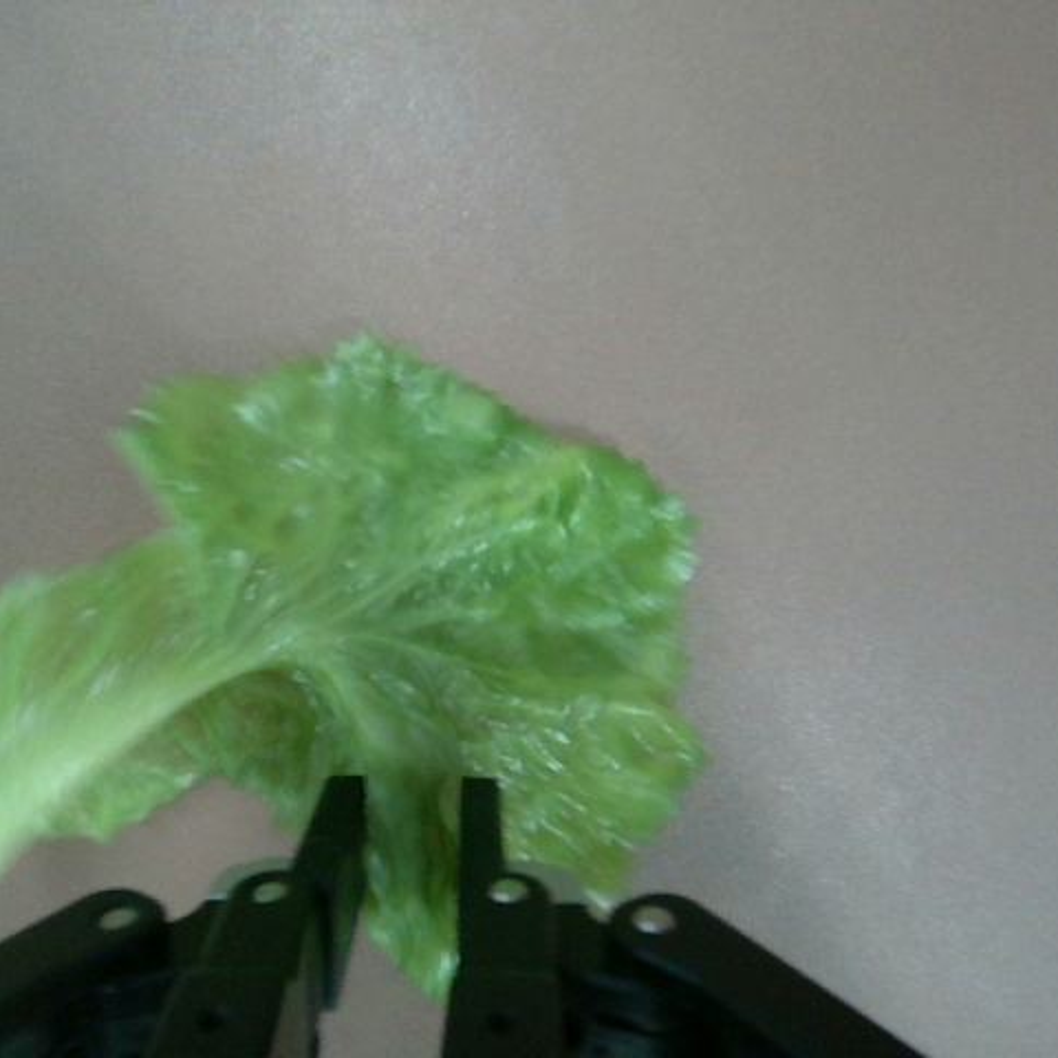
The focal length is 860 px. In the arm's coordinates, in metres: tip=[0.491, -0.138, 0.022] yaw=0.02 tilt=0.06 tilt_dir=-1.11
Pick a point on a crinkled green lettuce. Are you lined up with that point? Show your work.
Crinkled green lettuce: at (413, 574)
Spot straight below the gripper: (409, 861)
Offset right in the picture ≈ 0.002 m
Offset up in the picture ≈ 0.056 m
Picture right, in the arm's axes = (cos(yaw), sin(yaw)) = (cos(0.02), sin(0.02)) = (1.000, 0.020)
Picture up, in the arm's axes = (-sin(yaw), cos(yaw)) = (-0.020, 1.000)
Move = offset right · picture right + offset up · picture up = 0.002 · (1.000, 0.020) + 0.056 · (-0.020, 1.000) = (0.001, 0.056) m
Target = tip + move = (0.491, -0.138) + (0.001, 0.056) = (0.492, -0.082) m
Distance to move = √(0.001² + 0.056²) = 0.056 m
Lined up (within 0.02 m)? 0.056 ≥ 0.02, so no
